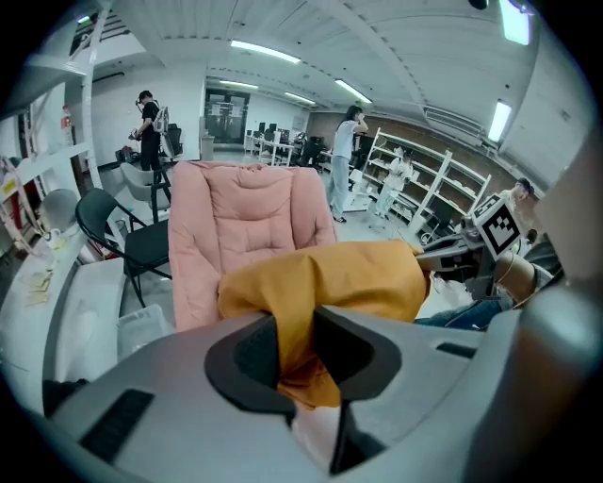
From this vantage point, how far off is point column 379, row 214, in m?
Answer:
2.9 m
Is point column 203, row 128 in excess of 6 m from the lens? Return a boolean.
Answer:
False
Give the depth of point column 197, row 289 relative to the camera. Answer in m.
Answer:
0.3 m
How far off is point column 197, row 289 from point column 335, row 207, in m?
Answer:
2.1 m
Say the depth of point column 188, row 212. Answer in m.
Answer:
0.4 m
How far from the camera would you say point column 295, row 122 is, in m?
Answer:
5.1 m
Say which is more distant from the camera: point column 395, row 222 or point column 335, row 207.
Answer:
Point column 395, row 222
